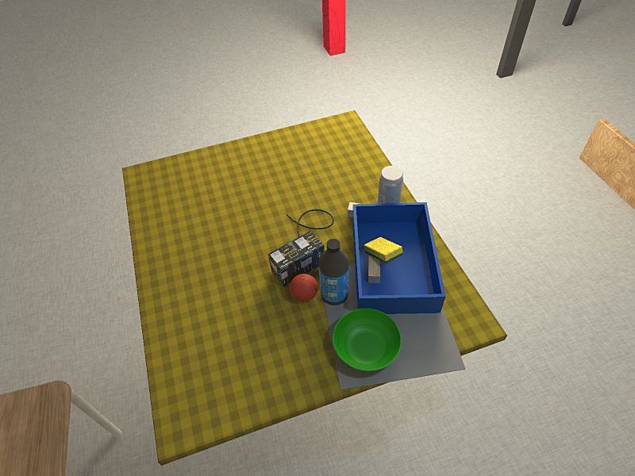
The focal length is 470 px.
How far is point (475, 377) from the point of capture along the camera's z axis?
1.839 meters

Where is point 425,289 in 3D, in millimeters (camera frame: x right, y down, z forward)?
(273, 129, 1181)

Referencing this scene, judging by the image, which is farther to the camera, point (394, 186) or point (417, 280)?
point (394, 186)

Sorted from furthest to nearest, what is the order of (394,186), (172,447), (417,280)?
(394,186) → (417,280) → (172,447)

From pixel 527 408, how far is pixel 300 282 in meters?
1.162

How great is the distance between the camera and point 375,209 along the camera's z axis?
1.280 meters

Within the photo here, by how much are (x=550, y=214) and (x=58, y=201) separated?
8.505ft

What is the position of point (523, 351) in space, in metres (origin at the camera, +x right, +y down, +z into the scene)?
(0.835, 0.462, 1.897)

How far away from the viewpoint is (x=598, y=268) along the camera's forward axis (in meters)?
2.136

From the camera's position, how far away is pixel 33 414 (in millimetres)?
1351

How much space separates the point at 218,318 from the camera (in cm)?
115.8

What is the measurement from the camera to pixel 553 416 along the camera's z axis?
173.2cm

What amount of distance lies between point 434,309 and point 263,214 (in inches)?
21.99

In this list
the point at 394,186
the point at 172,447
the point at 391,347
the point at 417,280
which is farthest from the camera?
the point at 394,186

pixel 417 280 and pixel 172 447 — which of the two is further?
pixel 417 280

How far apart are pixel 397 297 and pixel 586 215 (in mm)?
1723

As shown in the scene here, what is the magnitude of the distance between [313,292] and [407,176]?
5.184ft

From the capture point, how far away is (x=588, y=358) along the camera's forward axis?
186.7 cm

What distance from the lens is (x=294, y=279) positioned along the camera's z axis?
3.784 feet

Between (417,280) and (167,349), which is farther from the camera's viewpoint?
(417,280)

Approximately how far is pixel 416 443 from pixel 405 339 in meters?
0.794

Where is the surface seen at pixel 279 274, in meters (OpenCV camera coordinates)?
(-0.097, 0.091, 1.181)

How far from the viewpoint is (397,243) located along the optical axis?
1277mm
